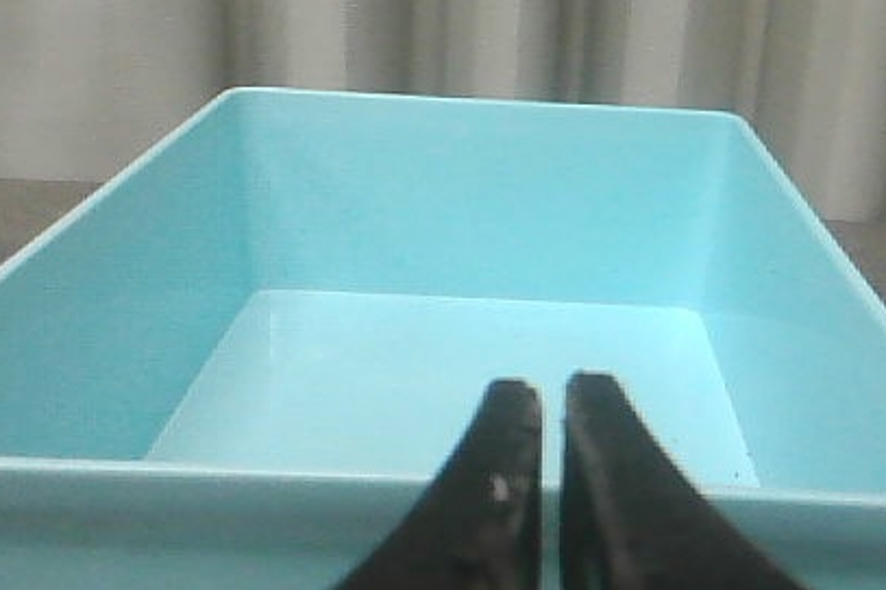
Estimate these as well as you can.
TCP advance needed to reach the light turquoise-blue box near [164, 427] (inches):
10
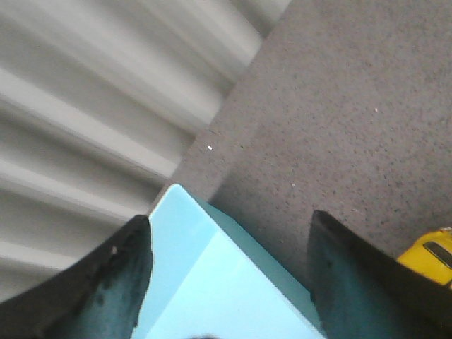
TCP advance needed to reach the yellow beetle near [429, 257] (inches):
5
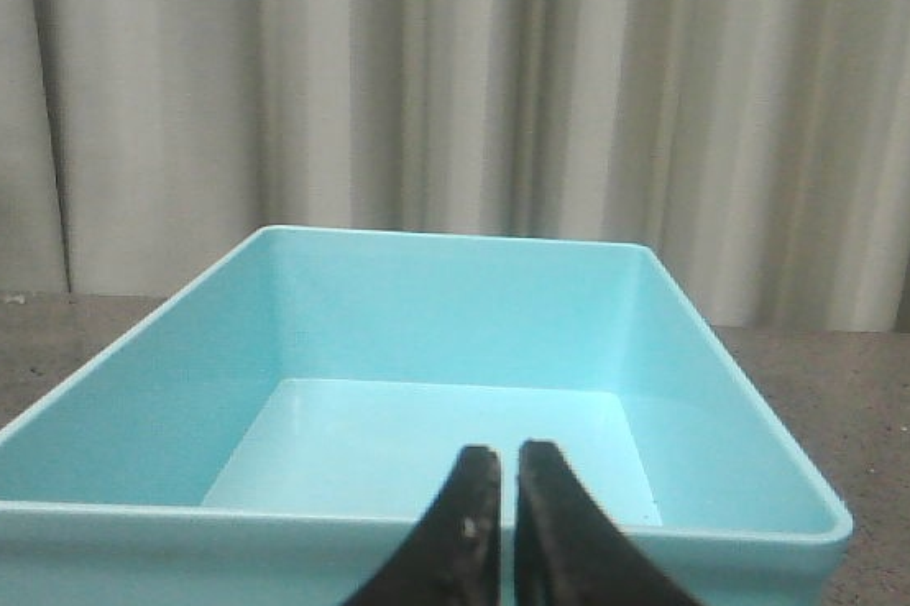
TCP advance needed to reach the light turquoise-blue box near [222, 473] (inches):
10
